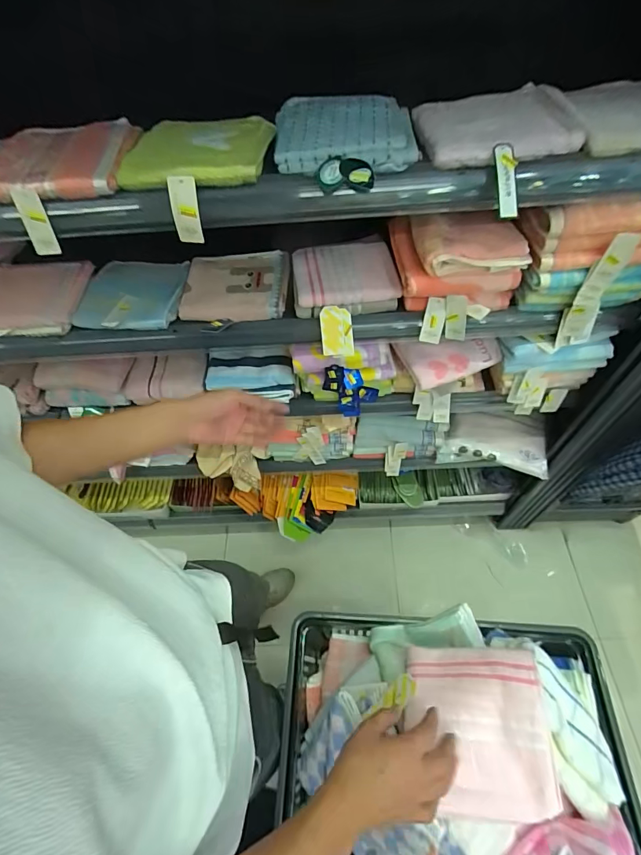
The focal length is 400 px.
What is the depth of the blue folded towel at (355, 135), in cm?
53.5
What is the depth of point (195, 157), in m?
0.523
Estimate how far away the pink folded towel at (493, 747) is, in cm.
51.6
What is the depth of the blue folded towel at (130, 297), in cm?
76.5
